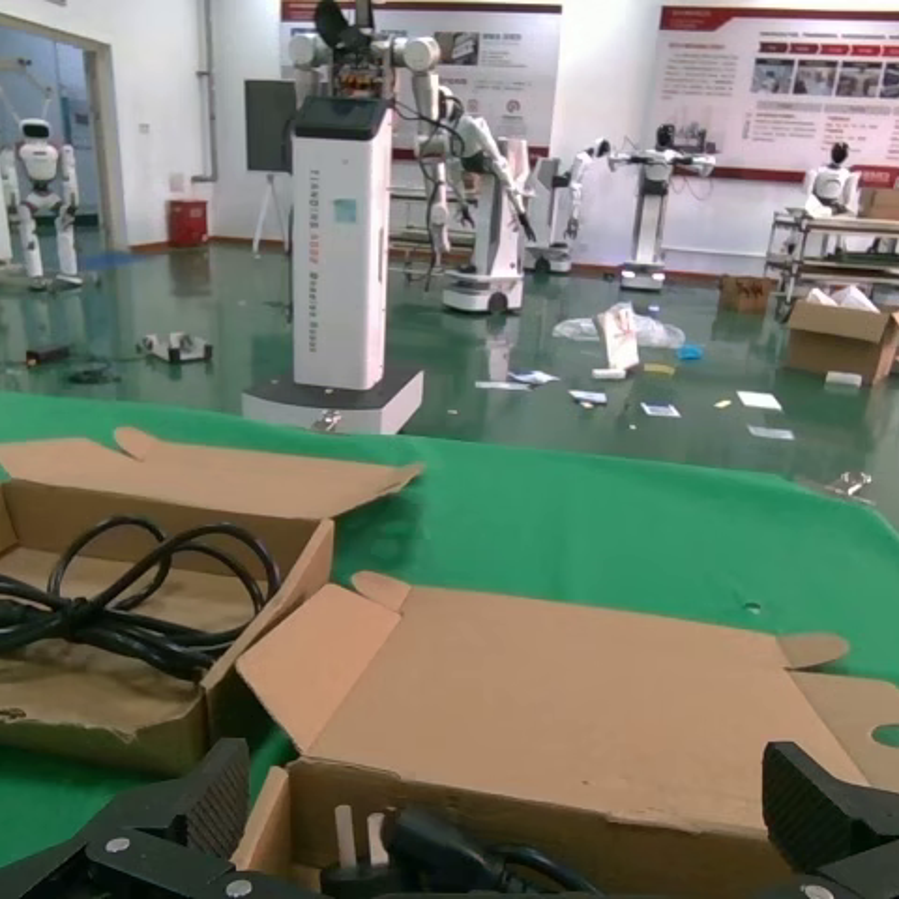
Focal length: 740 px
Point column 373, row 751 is 5 centimetres above the tabletop.
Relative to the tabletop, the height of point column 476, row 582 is 0 centimetres.
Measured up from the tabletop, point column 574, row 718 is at 3 centimetres.
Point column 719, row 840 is 4 centimetres above the tabletop.
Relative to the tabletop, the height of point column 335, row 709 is 4 centimetres.
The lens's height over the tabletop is 27 centimetres.
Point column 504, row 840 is 3 centimetres above the tabletop.
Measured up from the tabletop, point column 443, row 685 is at 3 centimetres.
